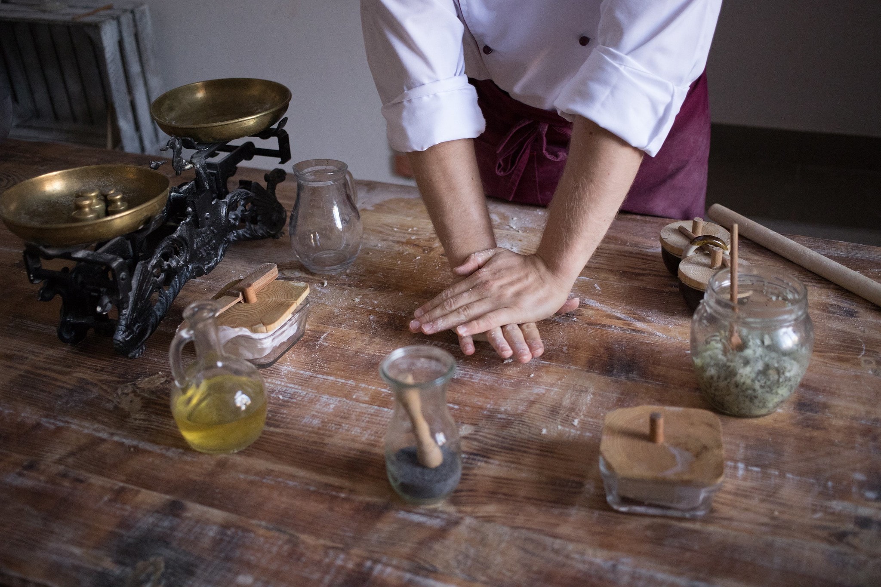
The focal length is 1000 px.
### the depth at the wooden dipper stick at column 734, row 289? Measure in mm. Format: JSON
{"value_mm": 887}

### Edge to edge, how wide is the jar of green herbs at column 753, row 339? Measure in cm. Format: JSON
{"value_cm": 10.7}

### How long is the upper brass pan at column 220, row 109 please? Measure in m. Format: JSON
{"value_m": 0.173}

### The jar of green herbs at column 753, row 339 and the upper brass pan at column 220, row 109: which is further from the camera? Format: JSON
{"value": "upper brass pan"}

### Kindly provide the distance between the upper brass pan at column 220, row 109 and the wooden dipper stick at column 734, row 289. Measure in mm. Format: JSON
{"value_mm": 705}

